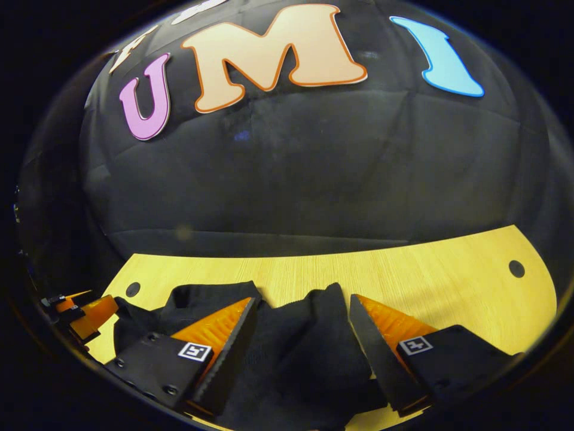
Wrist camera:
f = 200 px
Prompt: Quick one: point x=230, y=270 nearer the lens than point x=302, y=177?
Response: Yes.

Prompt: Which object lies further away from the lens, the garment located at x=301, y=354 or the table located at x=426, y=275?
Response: table

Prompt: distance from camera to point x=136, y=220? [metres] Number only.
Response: 0.600

